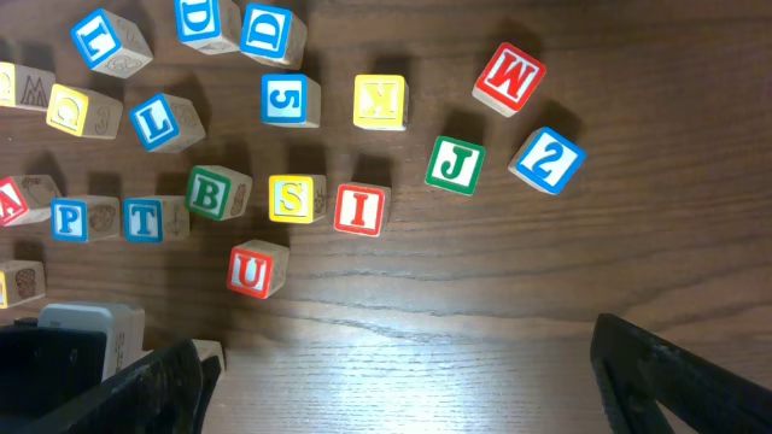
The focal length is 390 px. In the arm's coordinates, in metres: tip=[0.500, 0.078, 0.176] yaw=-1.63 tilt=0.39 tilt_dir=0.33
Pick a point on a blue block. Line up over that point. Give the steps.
Blue block: at (94, 37)
Spot straight below the gripper: (423, 246)
Gap right in the picture ≈ -0.220 m
Gap up in the picture ≈ 0.141 m
Picture right, in the arm's axes = (cos(yaw), sin(yaw)) = (cos(-1.63), sin(-1.63)) = (-0.059, -0.998)
Picture up, in the arm's axes = (-sin(yaw), cos(yaw)) = (0.998, -0.059)
Move = gap right × picture right + gap up × picture up = -0.220 × (-0.059, -0.998) + 0.141 × (0.998, -0.059) = (0.154, 0.211) m
Goal = tip + move = (0.500, 0.078) + (0.154, 0.211) = (0.654, 0.289) m
Length of the move = √(0.154² + 0.211²) = 0.261 m
Lined up already (within 0.02 m)? 0.261 ≥ 0.02, so no
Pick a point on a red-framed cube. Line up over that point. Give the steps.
Red-framed cube: at (363, 198)
Spot straight below the gripper: (423, 246)
Gap right in the picture ≈ -0.036 m
Gap up in the picture ≈ 0.034 m
Picture right, in the arm's axes = (cos(yaw), sin(yaw)) = (cos(-1.63), sin(-1.63)) = (-0.059, -0.998)
Picture up, in the arm's axes = (-sin(yaw), cos(yaw)) = (0.998, -0.059)
Move = gap right × picture right + gap up × picture up = -0.036 × (-0.059, -0.998) + 0.034 × (0.998, -0.059) = (0.036, 0.034) m
Goal = tip + move = (0.500, 0.078) + (0.036, 0.034) = (0.536, 0.112) m
Length of the move = √(0.036² + 0.034²) = 0.050 m
Lined up already (within 0.02 m)? 0.050 ≥ 0.02, so no
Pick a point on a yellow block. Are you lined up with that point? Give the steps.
Yellow block: at (68, 106)
Spot straight below the gripper: (423, 246)
Gap right in the picture ≈ -0.246 m
Gap up in the picture ≈ 0.097 m
Picture right, in the arm's axes = (cos(yaw), sin(yaw)) = (cos(-1.63), sin(-1.63)) = (-0.059, -0.998)
Picture up, in the arm's axes = (-sin(yaw), cos(yaw)) = (0.998, -0.059)
Move = gap right × picture right + gap up × picture up = -0.246 × (-0.059, -0.998) + 0.097 × (0.998, -0.059) = (0.111, 0.240) m
Goal = tip + move = (0.500, 0.078) + (0.111, 0.240) = (0.611, 0.318) m
Length of the move = √(0.111² + 0.240²) = 0.264 m
Lined up (within 0.02 m)? 0.264 ≥ 0.02, so no
